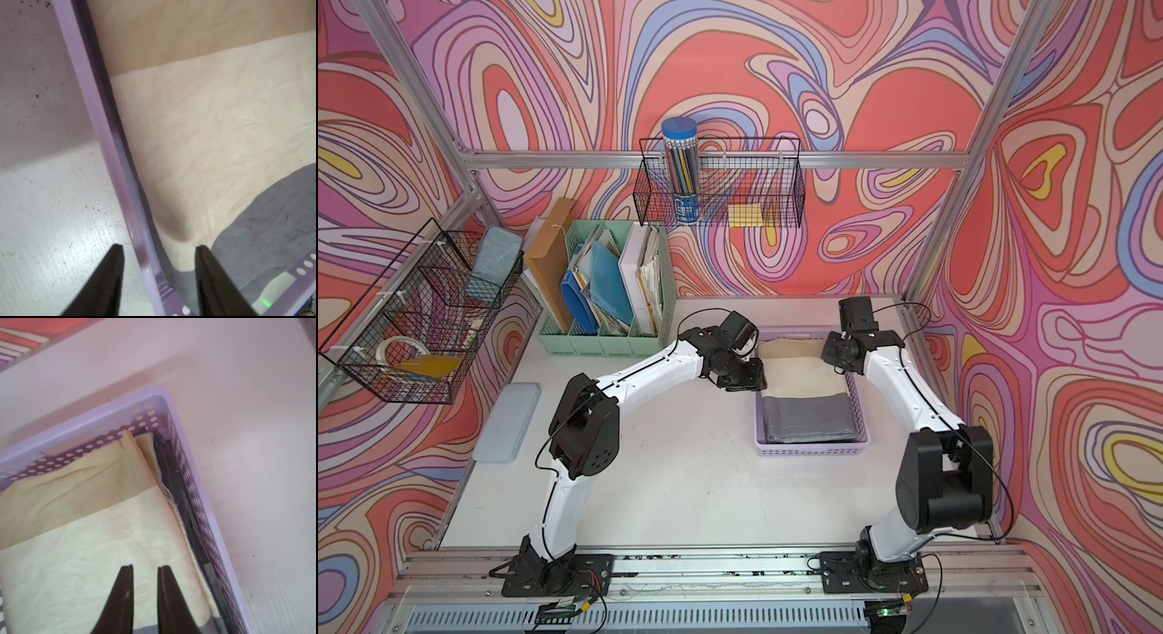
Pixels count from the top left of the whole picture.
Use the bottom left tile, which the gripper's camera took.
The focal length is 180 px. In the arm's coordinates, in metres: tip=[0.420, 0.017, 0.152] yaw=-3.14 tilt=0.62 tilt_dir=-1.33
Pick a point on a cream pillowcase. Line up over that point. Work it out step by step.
Cream pillowcase: pixel (82, 577)
Going straight down, the gripper lands at: (164, 544)
Gap right in the picture ≈ -0.080 m
Gap up in the picture ≈ -0.032 m
Picture right, in the arm's axes = (cos(yaw), sin(yaw)) = (cos(-3.14), sin(-3.14)) = (-1.000, -0.002)
Picture up, in the arm's axes = (-sin(yaw), cos(yaw)) = (0.002, -1.000)
Move = gap right × picture right + gap up × picture up = -0.080 × (-1.000, -0.002) + (-0.032) × (0.002, -1.000) = (0.080, 0.032) m
Goal = tip + move = (0.420, 0.017) + (0.080, 0.032) = (0.500, 0.049) m
Length of the move = √(0.080² + 0.032²) = 0.086 m
Lined up to begin with (within 0.02 m)? 0.086 ≥ 0.02, so no
